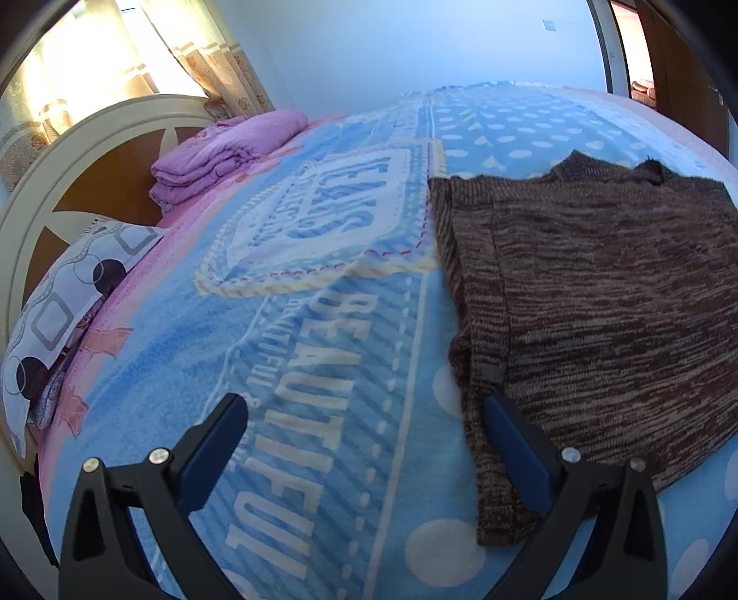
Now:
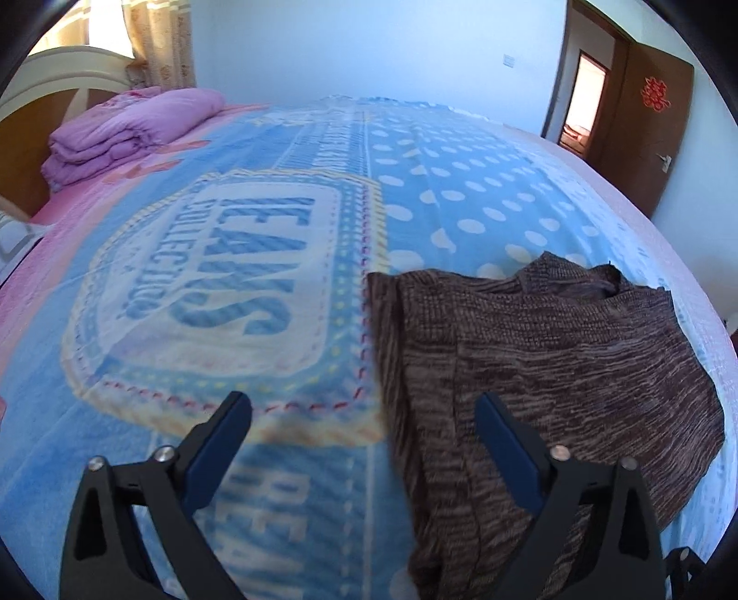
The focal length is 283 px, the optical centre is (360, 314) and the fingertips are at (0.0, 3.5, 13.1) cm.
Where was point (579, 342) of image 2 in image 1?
[619, 203]
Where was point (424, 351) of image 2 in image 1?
[467, 210]
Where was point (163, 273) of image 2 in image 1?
[280, 222]
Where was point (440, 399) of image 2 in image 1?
[480, 234]
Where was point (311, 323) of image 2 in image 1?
[388, 217]
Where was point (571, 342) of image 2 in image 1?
[610, 202]
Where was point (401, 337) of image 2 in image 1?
[451, 207]
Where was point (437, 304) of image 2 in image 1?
[478, 186]
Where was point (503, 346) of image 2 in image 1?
[539, 202]
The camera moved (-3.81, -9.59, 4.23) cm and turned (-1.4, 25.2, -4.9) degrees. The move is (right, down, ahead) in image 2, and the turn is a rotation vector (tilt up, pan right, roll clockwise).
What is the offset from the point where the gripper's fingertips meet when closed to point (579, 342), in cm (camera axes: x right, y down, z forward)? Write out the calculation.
Match in image 1: (619, 203)
Lens distortion: too large to triangulate
Depth by eye ≈ 16.9 cm
Right of the camera ≈ 16.8 cm
Down from the camera ≈ 2.2 cm
Offset = (right, down, depth) − fingertips = (16.8, 2.2, 16.9) − (0.0, 3.5, 13.1) = (16.8, -1.3, 3.8) cm
Between the fingers? no
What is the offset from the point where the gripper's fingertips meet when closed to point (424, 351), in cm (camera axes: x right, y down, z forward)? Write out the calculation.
Match in image 1: (467, 210)
Lens distortion: significant, but it mostly cancels in the depth
Without the rotation = (467, 210) rotated by (1.4, -25.2, 4.9) degrees = (346, 213)
Parallax in y = 213 − 351 = -138 px
Pixels from centre = 213 − 314 = -101 px
Depth = (focal length × move down − pixels from centre × move ahead) ÷ parallax = (283 × (-9.59) − (-101) × 4.23) ÷ (-138) = (-2713.97 − (-427.23)) ÷ (-138) = -2286.74 ÷ (-138) = 16.6 cm
Right of the camera = (x − centre x) × depth ÷ focal length = (424 − 360) × 16.6 ÷ 283 = 3.8 cm
Down from the camera = (y − centre y) × depth ÷ focal length = (351 − 314) × 16.6 ÷ 283 = 2.2 cm
Offset = (right, down, depth) − fingertips = (3.8, 2.2, 16.6) − (0.0, 3.5, 13.1) = (3.8, -1.3, 3.5) cm
Between the fingers? no
